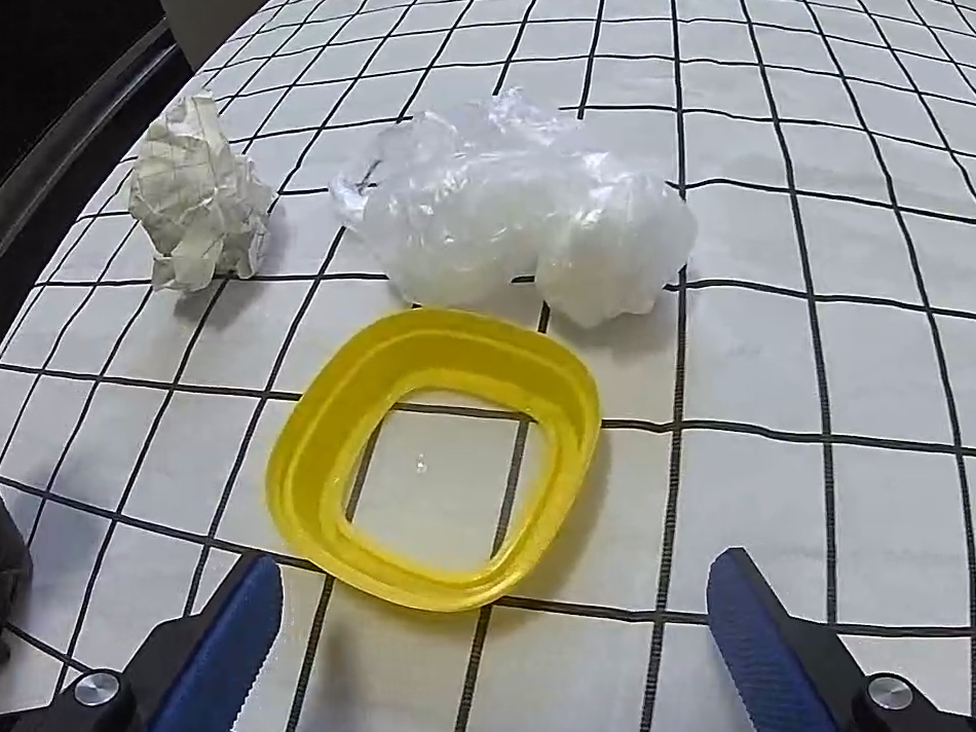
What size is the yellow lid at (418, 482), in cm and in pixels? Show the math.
True span ≈ 7.4 cm
Edge pixels: (365, 590), (500, 320)
Apparent span = √((500 - 365)² + (590 - 320)²) = 302 px
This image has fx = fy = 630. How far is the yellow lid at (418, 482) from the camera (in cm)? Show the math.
Distance from the camera = focal length × true span / apparent span = 630 × 7.4 / 302 = 15.4 cm
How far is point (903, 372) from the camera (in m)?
0.145
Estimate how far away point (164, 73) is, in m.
0.650
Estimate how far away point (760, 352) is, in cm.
15.7
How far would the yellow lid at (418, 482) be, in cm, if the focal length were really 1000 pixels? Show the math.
Distance from the camera = focal length × true span / apparent span = 1000 × 7.4 / 302 = 24.5 cm
